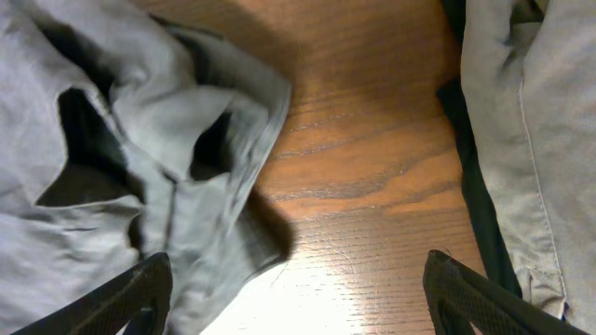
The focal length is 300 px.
> How far does the spot at pixel column 513, row 260 lie from the point of view of this shot (mm)? Roughly is fine. Write numbers in words.
one hundred seventy-five millimetres
> How far does the spot at pixel column 414, row 227 lie from the point of view of this shot (mm)? Roughly is fine. Write numbers in words.
two hundred four millimetres
> How far does the spot at pixel column 529, row 82 lie from the point of view of this shot (mm)? Roughly is fine. Write numbers in words.
one hundred forty-five millimetres
> How far does the spot at pixel column 250, row 151 lie from the point of view of this shot (mm)? Roughly is fine. Write numbers in words.
two hundred seven millimetres
> How far does the spot at pixel column 152, row 309 lie from the point of view of this shot (mm)? Roughly is fine. Write numbers in words.
eighty-two millimetres
> How far does the spot at pixel column 178, row 81 lie from the point of view of this shot (mm)? Roughly is fine. Write numbers in words.
one hundred eighty millimetres
> Tell me the distance from the camera to the spot at pixel column 151, row 60. I need it in mm. Roughly is fine. Write numbers in words.
one hundred eighty millimetres
> Measure the spot at pixel column 151, row 60 to the spot at pixel column 152, row 309, straight line. I need it in mm. Roughly is fine. Write numbers in words.
one hundred forty-nine millimetres
